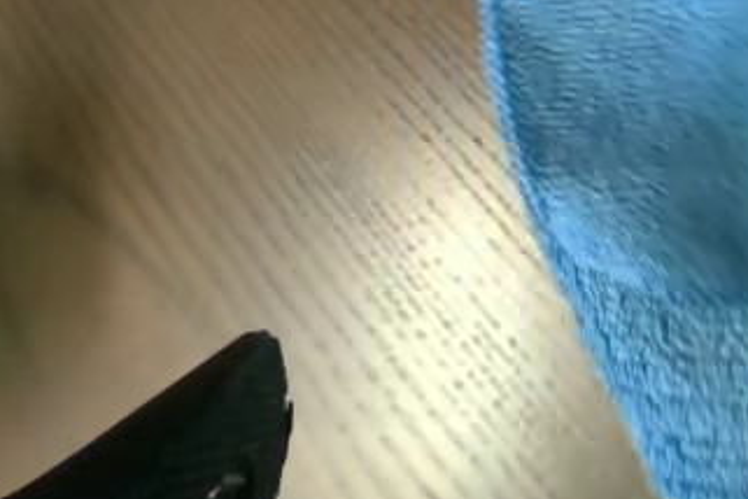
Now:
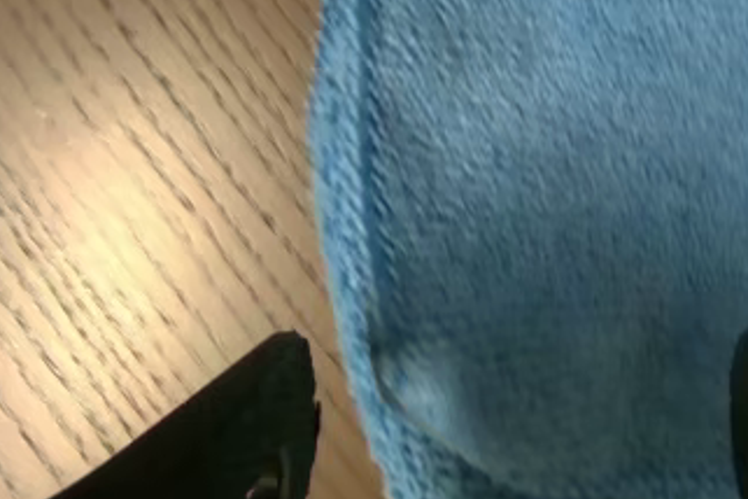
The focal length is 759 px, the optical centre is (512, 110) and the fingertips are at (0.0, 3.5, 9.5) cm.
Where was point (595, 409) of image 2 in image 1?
[707, 233]
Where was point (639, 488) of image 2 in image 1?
out of view
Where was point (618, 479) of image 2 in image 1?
[743, 292]
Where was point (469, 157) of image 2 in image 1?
[583, 55]
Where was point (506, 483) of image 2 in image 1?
[650, 297]
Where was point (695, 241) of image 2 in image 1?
out of view
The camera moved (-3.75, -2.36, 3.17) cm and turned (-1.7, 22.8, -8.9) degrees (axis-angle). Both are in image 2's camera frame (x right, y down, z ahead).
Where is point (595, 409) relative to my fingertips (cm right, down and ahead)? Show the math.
Match in image 1: (707, 233)
Lens distortion: small
With the camera's turn undone = (707, 233) rotated by (1.7, -22.8, 8.9) degrees = (382, 213)
Parallax in x = 382 - 595 = -213 px
Pixels from centre = 382 - 512 = -130 px
Depth = (focal length · move right - pixels from centre · move ahead) / parallax = (759 · (-3.75) - (-130) · 3.17) / (-213) = (-2846.25 - (-412.1)) / (-213) = -2434.15 / (-213) = 11.4 cm
Right of the camera = (x - centre x) · depth / focal length = (595 - 512) · 11.4 / 759 = 1.2 cm
Down from the camera = (y - centre y) · depth / focal length = (409 - 110) · 11.4 / 759 = 4.5 cm
From the fingertips = (right, down, depth) - fingertips = (1.2, 4.5, 11.4) - (0.0, 3.5, 9.5) = (1.2, 1.0, 1.9) cm
Would closing now pinch that exact spot? no
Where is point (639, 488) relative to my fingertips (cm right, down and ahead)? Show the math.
Match in image 1: out of view, so can't triangulate
Depth by eye ≈ 12.0 cm
Right of the camera = (x - centre x) · depth / focal length = (639 - 512) · 12.0 / 759 = 2.0 cm
Down from the camera = (y - centre y) · depth / focal length = (488 - 110) · 12.0 / 759 = 6.0 cm
From the fingertips = (right, down, depth) - fingertips = (2.0, 6.0, 12.0) - (0.0, 3.5, 9.5) = (2.0, 2.5, 2.5) cm
Would closing now pinch that exact spot? no
